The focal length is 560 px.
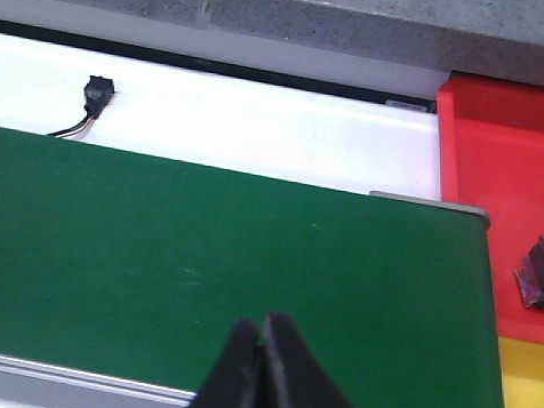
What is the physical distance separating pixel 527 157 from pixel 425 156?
3.60 inches

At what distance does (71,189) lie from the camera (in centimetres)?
34.6

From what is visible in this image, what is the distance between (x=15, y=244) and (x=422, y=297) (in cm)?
23.5

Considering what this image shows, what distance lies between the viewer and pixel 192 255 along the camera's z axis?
327 millimetres

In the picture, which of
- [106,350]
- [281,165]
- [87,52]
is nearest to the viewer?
[106,350]

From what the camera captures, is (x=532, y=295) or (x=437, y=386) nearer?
(x=437, y=386)

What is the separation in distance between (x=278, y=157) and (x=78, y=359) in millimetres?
251

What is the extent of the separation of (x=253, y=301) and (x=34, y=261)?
0.409ft

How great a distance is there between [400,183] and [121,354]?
0.28 m

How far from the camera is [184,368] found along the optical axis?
28.6cm

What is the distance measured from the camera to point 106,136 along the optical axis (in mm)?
473

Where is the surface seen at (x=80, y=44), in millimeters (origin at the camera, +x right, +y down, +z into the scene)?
(-184, -154, 540)

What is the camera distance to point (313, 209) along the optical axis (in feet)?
1.17

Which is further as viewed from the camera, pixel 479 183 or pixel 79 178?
pixel 479 183

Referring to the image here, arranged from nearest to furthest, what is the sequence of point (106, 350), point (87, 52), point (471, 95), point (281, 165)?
point (106, 350) → point (281, 165) → point (471, 95) → point (87, 52)

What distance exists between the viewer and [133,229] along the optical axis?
0.33 m

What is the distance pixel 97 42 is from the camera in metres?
0.54

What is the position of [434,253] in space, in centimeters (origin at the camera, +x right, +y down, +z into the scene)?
(9.9, 3.0, 34.6)

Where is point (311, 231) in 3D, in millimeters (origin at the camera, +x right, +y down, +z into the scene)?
(24, 17, 346)

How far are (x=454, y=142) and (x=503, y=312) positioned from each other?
14.1 cm

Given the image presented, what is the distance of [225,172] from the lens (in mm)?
367

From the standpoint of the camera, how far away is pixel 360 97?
536 millimetres
